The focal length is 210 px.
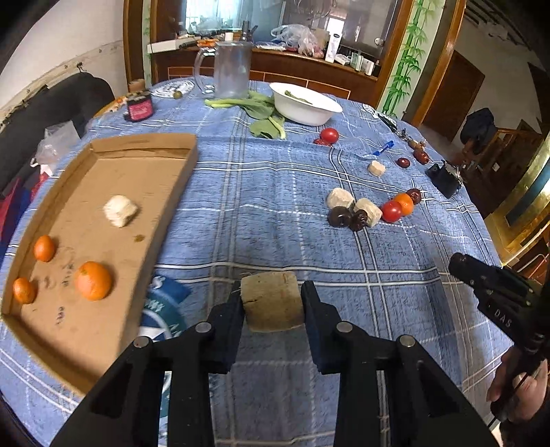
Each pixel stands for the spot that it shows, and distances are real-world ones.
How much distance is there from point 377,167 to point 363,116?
27.9cm

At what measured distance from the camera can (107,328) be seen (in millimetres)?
127

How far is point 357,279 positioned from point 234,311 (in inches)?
5.93

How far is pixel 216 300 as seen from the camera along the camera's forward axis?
16.6cm

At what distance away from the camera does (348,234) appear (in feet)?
0.76

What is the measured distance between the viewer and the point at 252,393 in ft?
0.41

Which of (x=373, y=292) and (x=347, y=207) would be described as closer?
(x=373, y=292)

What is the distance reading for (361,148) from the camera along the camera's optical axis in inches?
13.74

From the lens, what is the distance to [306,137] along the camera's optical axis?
0.34 meters

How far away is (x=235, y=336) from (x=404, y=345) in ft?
0.23

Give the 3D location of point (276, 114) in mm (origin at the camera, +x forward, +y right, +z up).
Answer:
(377, 5, 234)

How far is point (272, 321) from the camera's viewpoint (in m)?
0.10

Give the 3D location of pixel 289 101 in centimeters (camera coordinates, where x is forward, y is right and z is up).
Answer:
(32.4, 2.7, 22.9)

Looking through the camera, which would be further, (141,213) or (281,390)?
(141,213)

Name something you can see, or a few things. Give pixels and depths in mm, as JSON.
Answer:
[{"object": "cardboard tray", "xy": [144, 171], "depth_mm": 240}, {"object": "pale beige chunk", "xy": [271, 304], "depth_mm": 103}, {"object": "table", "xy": [261, 192], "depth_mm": 245}]

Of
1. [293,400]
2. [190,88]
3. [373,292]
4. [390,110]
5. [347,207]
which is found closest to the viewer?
[293,400]

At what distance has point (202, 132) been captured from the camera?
1.025 feet

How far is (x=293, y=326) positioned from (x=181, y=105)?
48.4 centimetres
